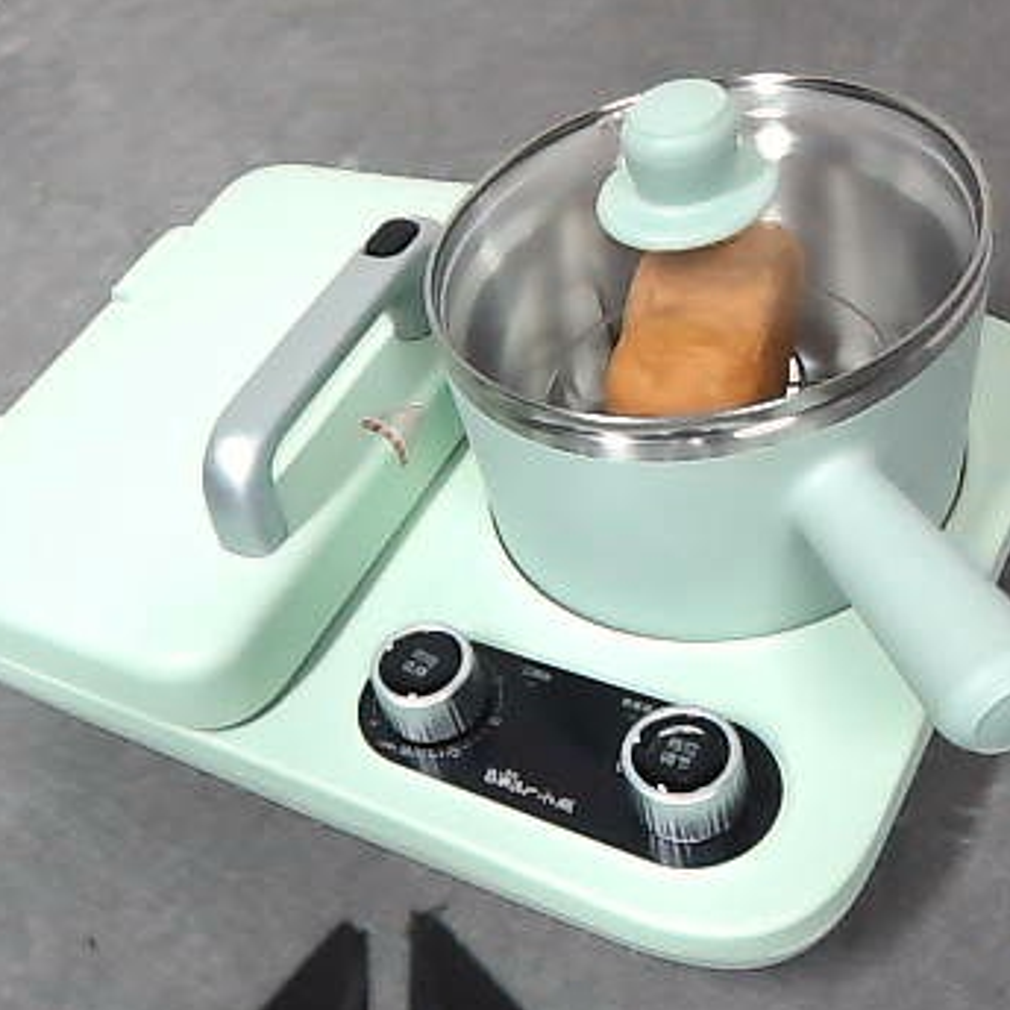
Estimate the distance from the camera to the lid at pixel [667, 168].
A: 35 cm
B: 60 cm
A
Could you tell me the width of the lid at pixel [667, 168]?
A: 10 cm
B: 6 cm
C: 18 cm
A
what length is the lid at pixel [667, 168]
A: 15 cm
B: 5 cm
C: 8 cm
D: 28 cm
A
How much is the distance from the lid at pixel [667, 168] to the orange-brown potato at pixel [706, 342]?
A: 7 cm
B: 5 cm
B
